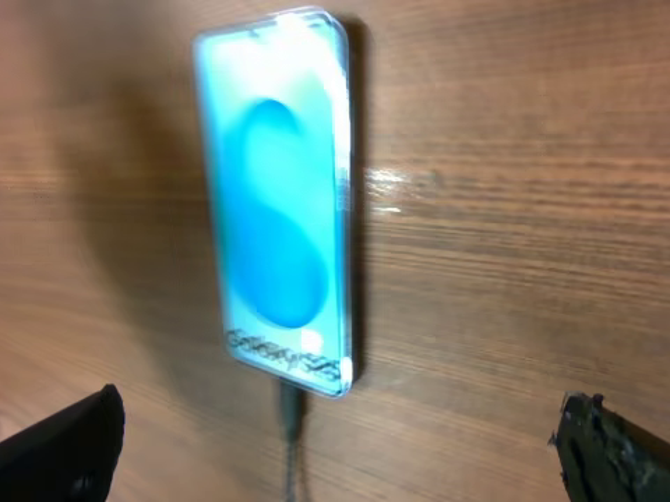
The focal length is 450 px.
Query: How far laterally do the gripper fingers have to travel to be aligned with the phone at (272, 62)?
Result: 2.6 cm left
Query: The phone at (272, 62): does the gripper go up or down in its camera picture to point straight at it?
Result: Up
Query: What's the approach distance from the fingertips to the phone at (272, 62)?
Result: 10.7 cm
